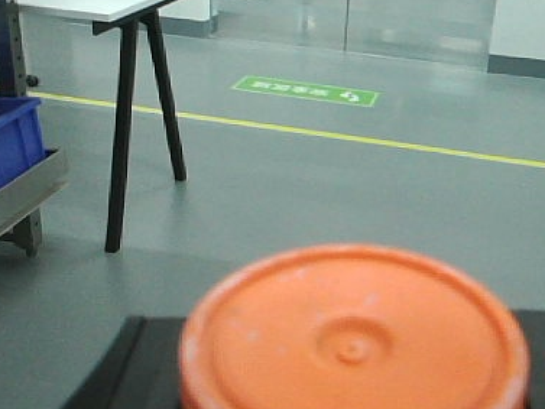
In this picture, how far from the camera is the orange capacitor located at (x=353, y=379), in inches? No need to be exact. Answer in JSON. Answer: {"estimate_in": 3}
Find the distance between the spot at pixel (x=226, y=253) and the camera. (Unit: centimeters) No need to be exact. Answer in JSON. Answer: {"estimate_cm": 223}
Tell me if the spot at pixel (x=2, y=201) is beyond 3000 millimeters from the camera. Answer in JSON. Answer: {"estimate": false}
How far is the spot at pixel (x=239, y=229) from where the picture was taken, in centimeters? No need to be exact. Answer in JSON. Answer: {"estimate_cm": 238}
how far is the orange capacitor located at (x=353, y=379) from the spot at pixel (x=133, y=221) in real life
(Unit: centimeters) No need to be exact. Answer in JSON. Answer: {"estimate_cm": 237}
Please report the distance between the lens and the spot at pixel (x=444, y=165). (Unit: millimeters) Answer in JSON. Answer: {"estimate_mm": 2920}
